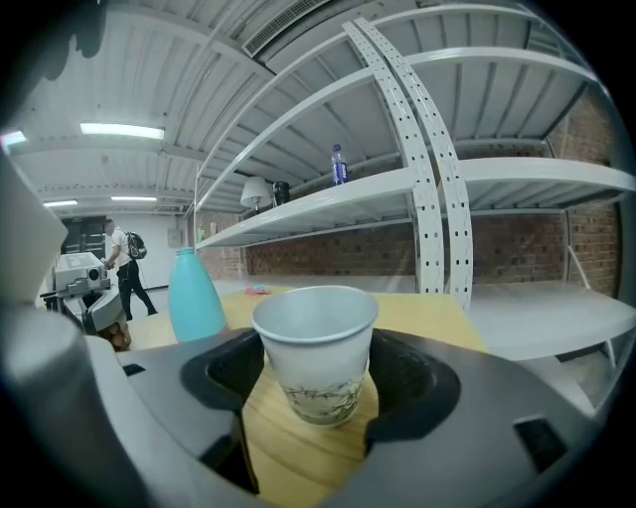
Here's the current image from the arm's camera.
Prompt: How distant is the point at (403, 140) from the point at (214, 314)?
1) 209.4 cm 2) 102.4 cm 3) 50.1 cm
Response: 3

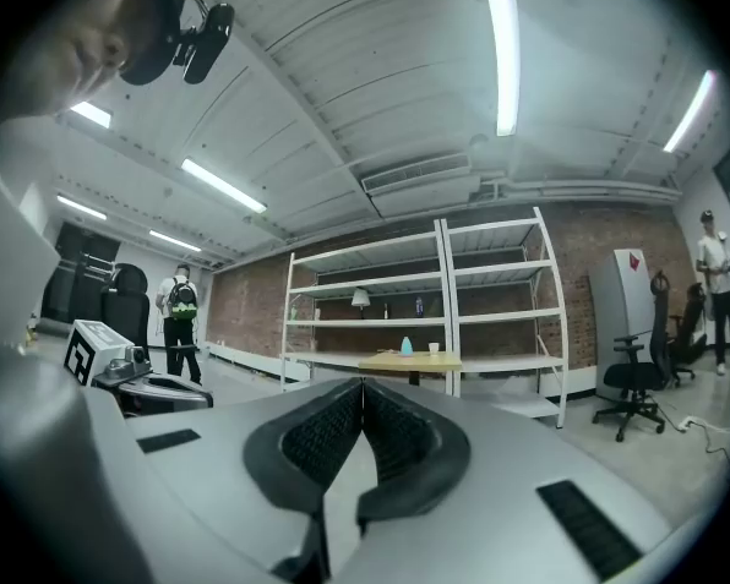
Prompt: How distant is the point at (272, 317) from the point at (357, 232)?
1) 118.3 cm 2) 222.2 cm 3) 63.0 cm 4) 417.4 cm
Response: 2

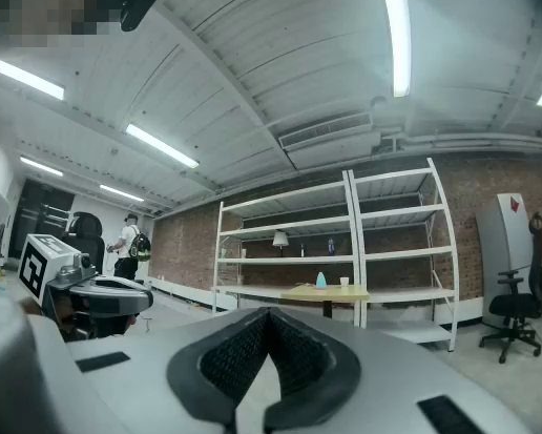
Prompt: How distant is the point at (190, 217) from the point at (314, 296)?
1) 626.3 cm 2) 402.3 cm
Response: 2

